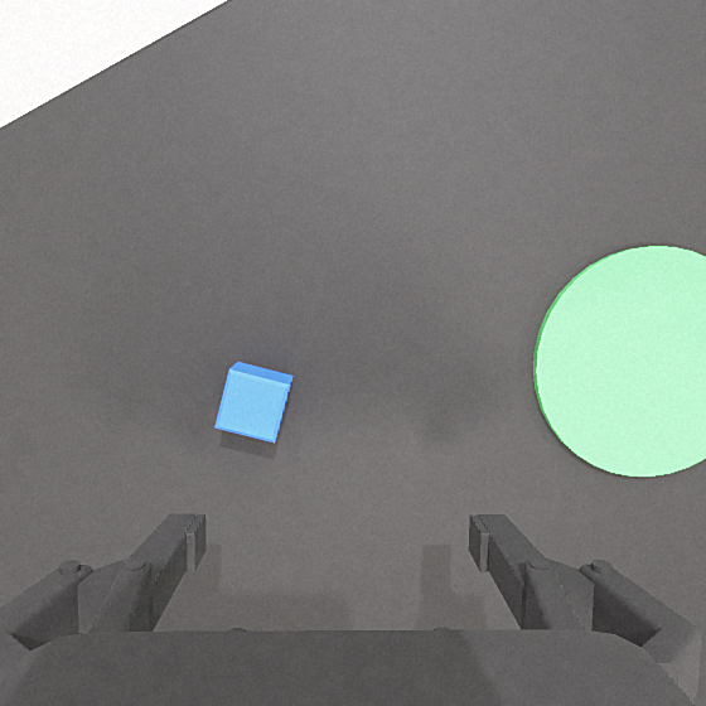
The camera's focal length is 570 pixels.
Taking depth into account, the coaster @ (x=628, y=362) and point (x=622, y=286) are 3.0 centimetres apart.
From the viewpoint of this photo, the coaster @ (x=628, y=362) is 22.8 centimetres away.
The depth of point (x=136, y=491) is 23.1 centimetres.
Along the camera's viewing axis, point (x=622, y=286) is 22.4 centimetres out.
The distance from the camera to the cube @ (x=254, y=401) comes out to 20.5 centimetres.
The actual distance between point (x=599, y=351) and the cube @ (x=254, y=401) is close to 13.7 centimetres.
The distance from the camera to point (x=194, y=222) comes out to 21.9 centimetres.
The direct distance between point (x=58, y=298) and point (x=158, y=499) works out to 8.9 centimetres.
